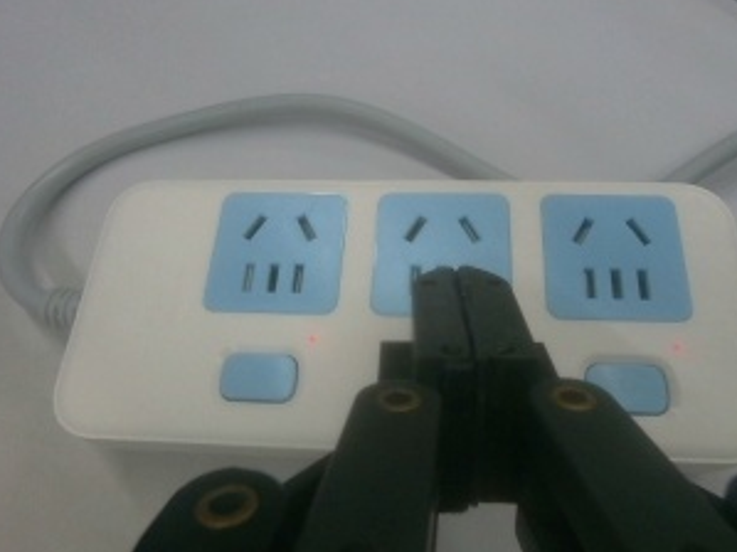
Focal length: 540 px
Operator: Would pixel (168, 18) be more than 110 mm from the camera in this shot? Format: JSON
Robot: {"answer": true}
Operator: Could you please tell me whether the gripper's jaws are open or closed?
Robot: The gripper's jaws are closed together.
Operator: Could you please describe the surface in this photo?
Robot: It is a plain, pale grey or white surface.
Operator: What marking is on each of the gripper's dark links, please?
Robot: Round, brass-coloured rings
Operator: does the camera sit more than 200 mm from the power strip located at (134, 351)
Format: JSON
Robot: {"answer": false}
